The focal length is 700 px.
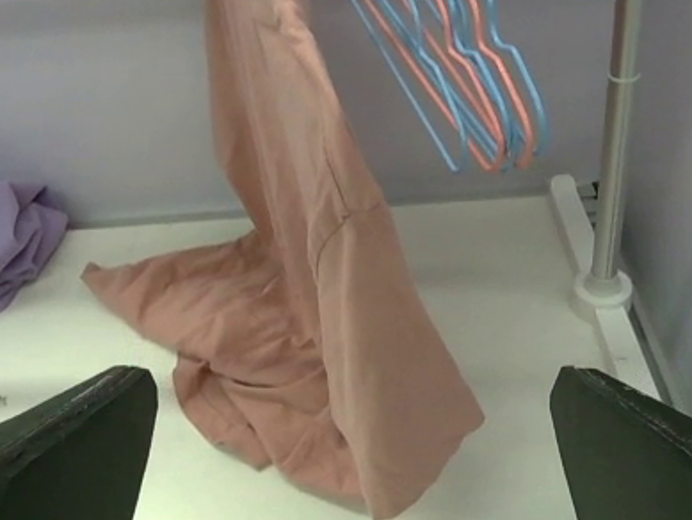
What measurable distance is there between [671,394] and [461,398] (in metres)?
0.33

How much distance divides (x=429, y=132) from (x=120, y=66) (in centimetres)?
34.6

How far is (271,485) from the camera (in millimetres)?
584

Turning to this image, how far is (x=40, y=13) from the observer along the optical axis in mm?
718

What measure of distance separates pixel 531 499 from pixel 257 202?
0.39m

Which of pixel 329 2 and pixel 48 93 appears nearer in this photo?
pixel 329 2

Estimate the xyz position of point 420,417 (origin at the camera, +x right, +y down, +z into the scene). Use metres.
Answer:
(0.044, 0.093, 0.413)

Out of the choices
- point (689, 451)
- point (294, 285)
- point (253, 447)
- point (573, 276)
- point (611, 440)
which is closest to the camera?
point (689, 451)

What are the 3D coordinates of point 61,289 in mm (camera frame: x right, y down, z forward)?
(-320, 33, 787)

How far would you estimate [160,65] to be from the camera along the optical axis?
75.5cm

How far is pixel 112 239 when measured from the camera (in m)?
0.84

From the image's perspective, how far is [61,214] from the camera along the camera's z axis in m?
0.85

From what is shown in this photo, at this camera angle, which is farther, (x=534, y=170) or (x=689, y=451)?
(x=534, y=170)

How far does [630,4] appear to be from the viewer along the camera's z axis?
487 millimetres

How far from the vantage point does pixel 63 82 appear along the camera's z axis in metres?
0.77

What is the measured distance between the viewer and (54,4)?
0.71 meters

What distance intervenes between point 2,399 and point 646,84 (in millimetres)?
726

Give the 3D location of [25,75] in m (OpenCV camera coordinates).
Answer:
(-0.347, -0.199, 0.764)

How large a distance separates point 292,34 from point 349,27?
0.39 meters

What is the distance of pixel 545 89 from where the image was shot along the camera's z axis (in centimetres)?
78.4

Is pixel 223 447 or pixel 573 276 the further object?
pixel 573 276

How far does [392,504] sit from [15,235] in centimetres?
54.0

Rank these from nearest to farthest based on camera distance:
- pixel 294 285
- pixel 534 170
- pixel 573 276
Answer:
pixel 294 285 < pixel 573 276 < pixel 534 170
